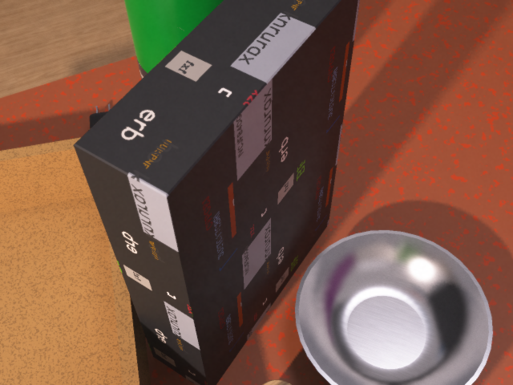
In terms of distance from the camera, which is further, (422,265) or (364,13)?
(364,13)

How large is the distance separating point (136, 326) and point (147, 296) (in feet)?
0.271

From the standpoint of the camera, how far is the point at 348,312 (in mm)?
559

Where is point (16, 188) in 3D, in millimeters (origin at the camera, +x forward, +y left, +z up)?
(601, 217, 3)

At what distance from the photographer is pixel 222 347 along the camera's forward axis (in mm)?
494

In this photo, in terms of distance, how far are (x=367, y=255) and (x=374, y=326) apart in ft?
0.198

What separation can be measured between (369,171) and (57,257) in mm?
304

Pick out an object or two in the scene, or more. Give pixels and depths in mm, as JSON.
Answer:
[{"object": "bowl", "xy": [393, 313], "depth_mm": 558}]

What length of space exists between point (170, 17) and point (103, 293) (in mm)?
251

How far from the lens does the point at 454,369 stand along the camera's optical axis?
515 mm

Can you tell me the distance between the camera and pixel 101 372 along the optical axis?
0.534 m

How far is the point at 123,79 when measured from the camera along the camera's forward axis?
726mm

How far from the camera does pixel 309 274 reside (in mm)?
543

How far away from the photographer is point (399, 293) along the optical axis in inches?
22.39

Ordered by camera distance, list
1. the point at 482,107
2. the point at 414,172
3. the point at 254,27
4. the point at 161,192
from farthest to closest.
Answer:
the point at 482,107, the point at 414,172, the point at 254,27, the point at 161,192

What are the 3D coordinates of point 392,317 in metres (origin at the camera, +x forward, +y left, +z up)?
(0.556, -0.114, -0.104)

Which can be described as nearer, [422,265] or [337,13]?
[337,13]

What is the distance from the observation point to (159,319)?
1.486ft
